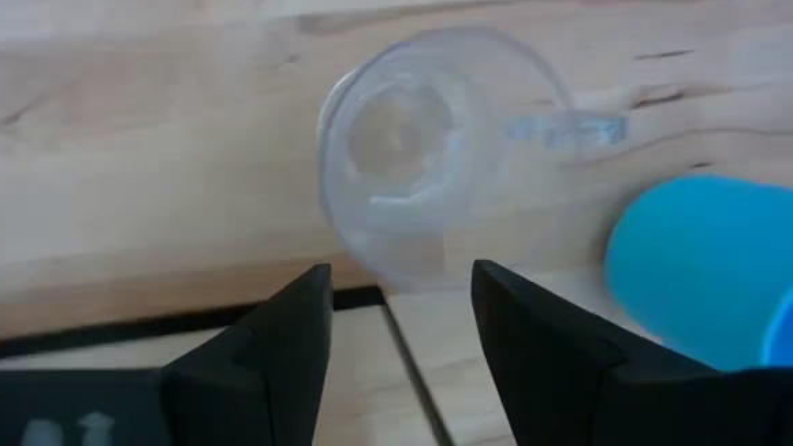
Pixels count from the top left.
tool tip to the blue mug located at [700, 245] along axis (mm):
59
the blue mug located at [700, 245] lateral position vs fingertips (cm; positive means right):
12.2
